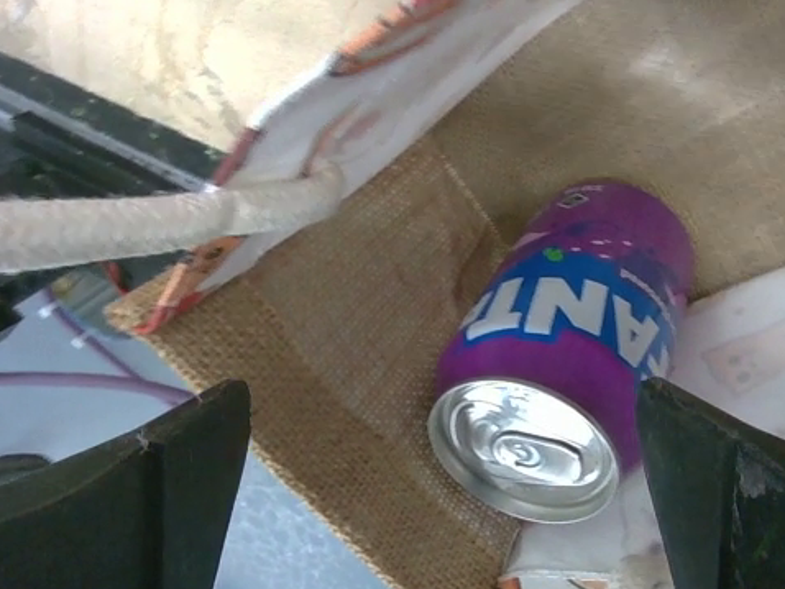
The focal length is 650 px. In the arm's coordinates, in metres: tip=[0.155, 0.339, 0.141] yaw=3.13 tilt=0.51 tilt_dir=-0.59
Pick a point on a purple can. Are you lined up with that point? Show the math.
Purple can: pixel (544, 365)
Where the gripper would land: (504, 303)
Error right in the image ≈ 0.017 m
Error up in the image ≈ -0.005 m
Image right, in the arm's axes = (cos(yaw), sin(yaw)) = (cos(3.13), sin(3.13)) = (-1.000, 0.012)
Image up, in the arm's axes = (-sin(yaw), cos(yaw)) = (-0.012, -1.000)
Move = error right · image right + error up · image up = 0.017 · (-1.000, 0.012) + (-0.005) · (-0.012, -1.000) = (-0.017, 0.005) m
Goal = tip + move = (0.155, 0.339) + (-0.017, 0.005) = (0.138, 0.344) m
Distance to move = √((-0.017)² + 0.005²) = 0.018 m
Lined up (within 0.02 m)? 0.018 < 0.02, so yes
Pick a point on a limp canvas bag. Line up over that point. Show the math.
Limp canvas bag: pixel (756, 69)
Where the gripper would land: (504, 303)
Error right in the image ≈ 0.047 m
Error up in the image ≈ 0.048 m
Image right, in the arm's axes = (cos(yaw), sin(yaw)) = (cos(3.13), sin(3.13)) = (-1.000, 0.012)
Image up, in the arm's axes = (-sin(yaw), cos(yaw)) = (-0.012, -1.000)
Move = error right · image right + error up · image up = 0.047 · (-1.000, 0.012) + 0.048 · (-0.012, -1.000) = (-0.048, -0.047) m
Goal = tip + move = (0.155, 0.339) + (-0.048, -0.047) = (0.107, 0.292) m
Distance to move = √((-0.048)² + (-0.047)²) = 0.067 m
Lined up before the move (within 0.02 m)? 0.067 ≥ 0.02, so no
